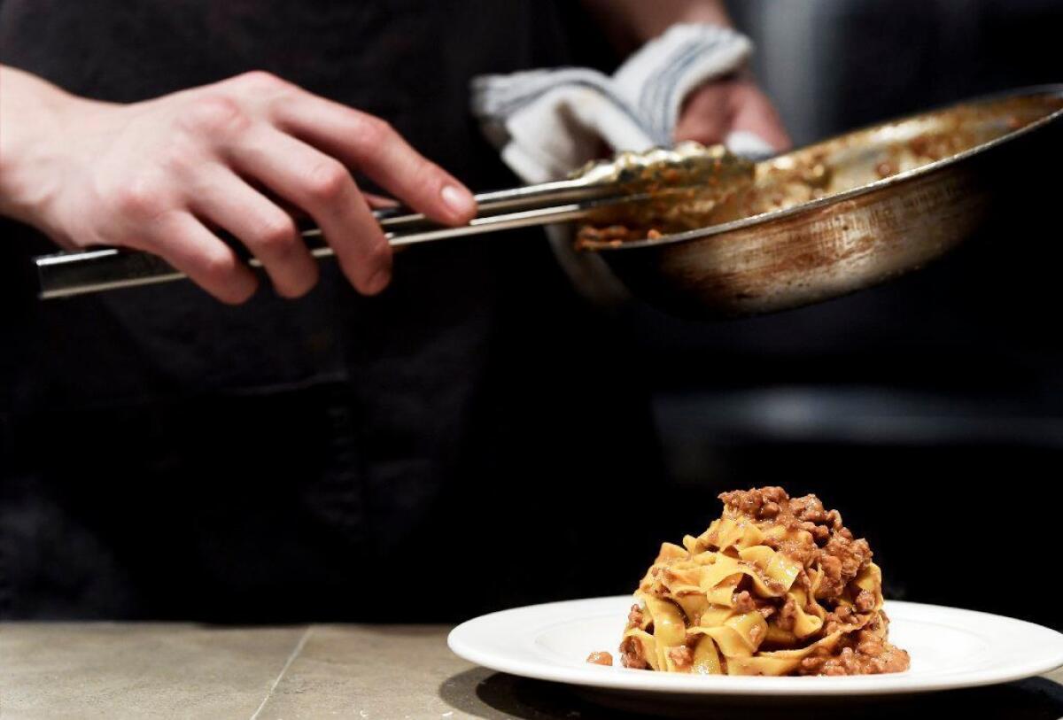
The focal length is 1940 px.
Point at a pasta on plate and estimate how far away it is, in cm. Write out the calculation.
Pixel: (762, 596)
Edges: (632, 607), (881, 590)
Apparent span = sqrt((881 - 632)^2 + (607 - 590)^2) = 250 px
Actual span: about 9.1 cm
Depth = focal length * actual span / apparent span = 1940 * 9.1 / 250 = 70.6 cm
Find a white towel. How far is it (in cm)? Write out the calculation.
Pixel: (606, 113)
Edges: (519, 175), (742, 35)
Apparent span = sqrt((742 - 519)^2 + (175 - 35)^2) = 263 px
Actual span: about 13.3 cm
Depth = focal length * actual span / apparent span = 1940 * 13.3 / 263 = 98.1 cm
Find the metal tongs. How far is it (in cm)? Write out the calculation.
Pixel: (496, 212)
Edges: (44, 281), (751, 169)
Apparent span = sqrt((751 - 44)^2 + (281 - 169)^2) = 716 px
Actual span: about 31.1 cm
Depth = focal length * actual span / apparent span = 1940 * 31.1 / 716 = 84.3 cm
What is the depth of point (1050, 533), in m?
1.185
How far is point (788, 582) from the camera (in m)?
0.702
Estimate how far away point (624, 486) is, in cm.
103.4
